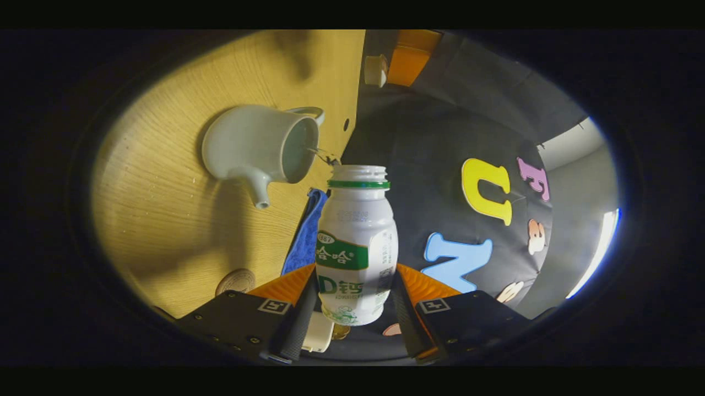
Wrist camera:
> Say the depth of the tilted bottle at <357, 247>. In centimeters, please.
About 9.7cm.
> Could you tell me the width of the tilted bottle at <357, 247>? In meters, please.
Roughly 0.053m.
